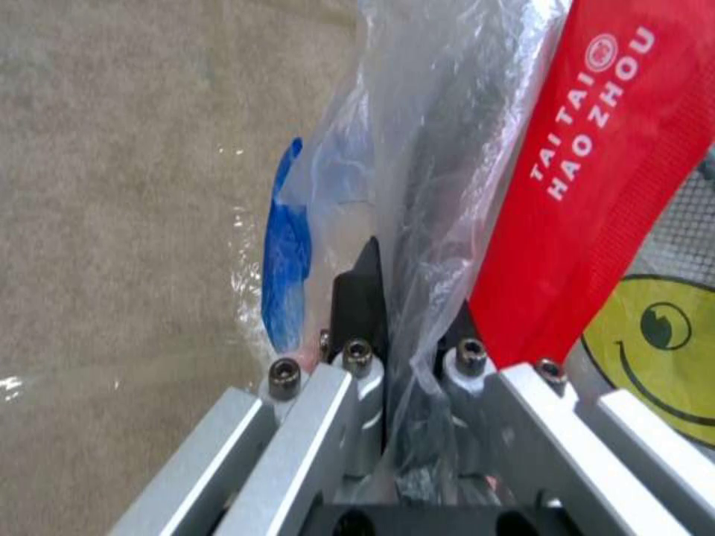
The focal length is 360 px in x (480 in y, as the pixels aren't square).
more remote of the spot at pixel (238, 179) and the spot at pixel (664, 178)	The spot at pixel (238, 179)
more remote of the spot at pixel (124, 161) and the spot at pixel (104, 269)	The spot at pixel (124, 161)
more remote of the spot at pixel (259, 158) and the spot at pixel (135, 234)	The spot at pixel (259, 158)
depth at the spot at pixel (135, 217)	20 in
